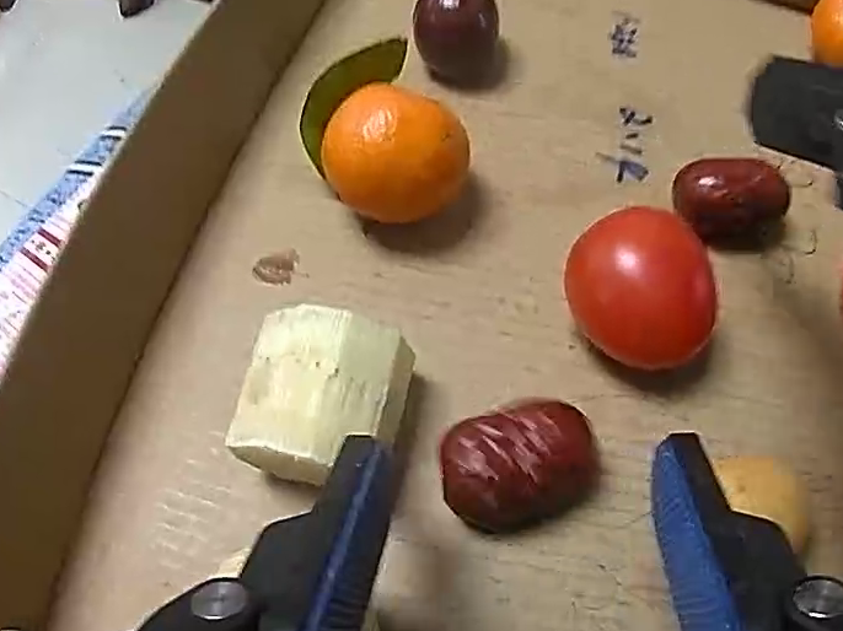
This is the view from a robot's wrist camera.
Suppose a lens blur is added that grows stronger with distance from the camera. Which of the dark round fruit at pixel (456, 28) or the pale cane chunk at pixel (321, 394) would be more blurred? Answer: The dark round fruit.
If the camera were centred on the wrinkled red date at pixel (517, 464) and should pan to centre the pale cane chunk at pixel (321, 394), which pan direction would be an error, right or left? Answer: Right.
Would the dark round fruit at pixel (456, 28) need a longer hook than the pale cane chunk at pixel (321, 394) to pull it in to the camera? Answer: Yes.
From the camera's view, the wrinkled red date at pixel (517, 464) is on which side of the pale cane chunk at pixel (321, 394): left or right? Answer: Right.
